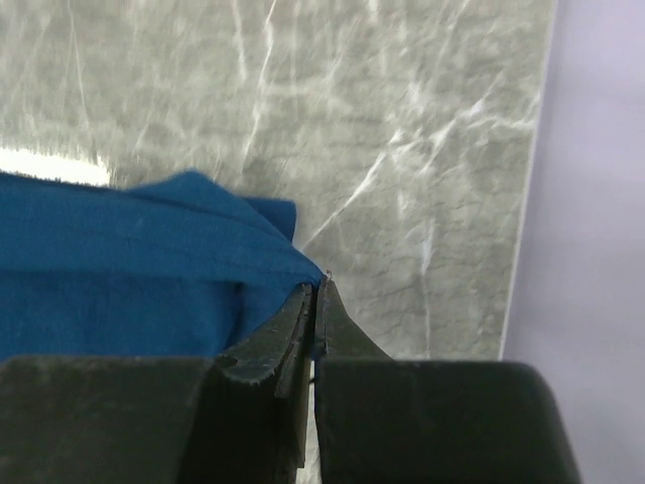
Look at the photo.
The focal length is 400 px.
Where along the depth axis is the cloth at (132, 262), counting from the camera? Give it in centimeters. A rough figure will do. Around 18 cm.
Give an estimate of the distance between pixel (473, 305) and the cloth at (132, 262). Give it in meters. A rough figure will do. Around 0.18 m, point to point.
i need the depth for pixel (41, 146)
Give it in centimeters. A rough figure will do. Roughly 18 cm.
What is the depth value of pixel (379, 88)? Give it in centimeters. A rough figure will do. 21 cm or so.
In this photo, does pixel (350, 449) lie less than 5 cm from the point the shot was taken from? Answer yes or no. yes
